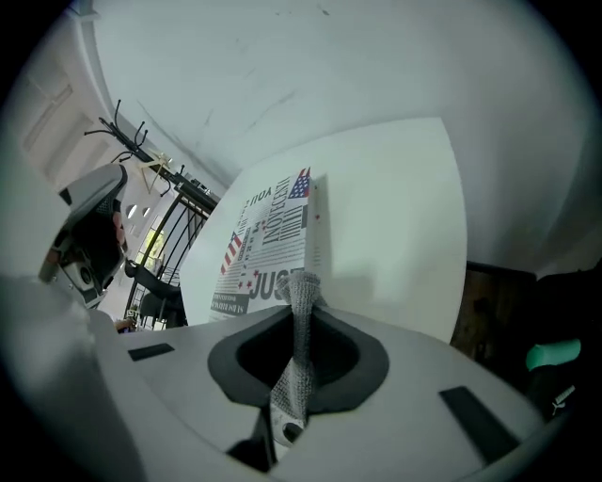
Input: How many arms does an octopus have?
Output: An octopus has eight arms.
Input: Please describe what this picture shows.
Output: A wide-angle view from a gripper shows a rectangular item covered in printed words and American flag motifs lying on a white surface beside a pale wall, with a background area visible on the left.
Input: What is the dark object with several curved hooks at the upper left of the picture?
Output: A coat rack
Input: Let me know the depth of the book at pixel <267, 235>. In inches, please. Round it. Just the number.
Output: 8
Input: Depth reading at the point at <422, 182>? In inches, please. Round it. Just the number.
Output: 5
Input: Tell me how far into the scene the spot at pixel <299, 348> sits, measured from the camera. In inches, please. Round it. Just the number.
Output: 4
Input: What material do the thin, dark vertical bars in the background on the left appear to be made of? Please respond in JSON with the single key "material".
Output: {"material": "metal"}
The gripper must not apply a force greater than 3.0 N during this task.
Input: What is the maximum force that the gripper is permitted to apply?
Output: The gripper is permitted to apply a maximum force of 3.0 N.
